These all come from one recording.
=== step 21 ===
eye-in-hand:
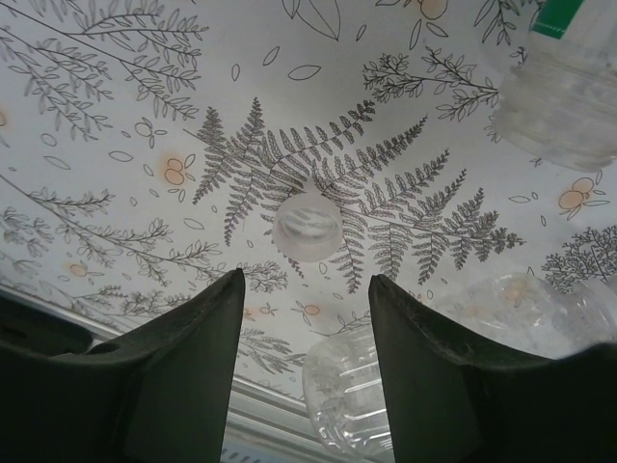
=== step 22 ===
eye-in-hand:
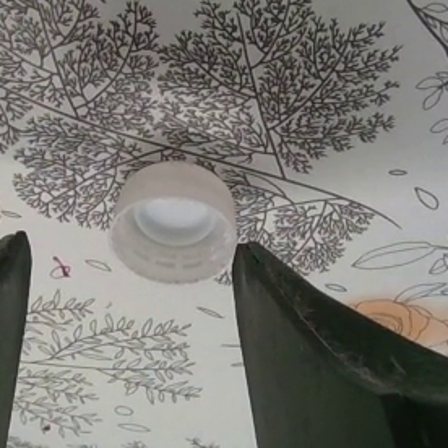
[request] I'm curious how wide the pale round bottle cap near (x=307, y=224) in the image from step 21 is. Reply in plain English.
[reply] Around 34 millimeters across.
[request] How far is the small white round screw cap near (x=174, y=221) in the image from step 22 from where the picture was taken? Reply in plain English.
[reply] That's 156 millimeters.
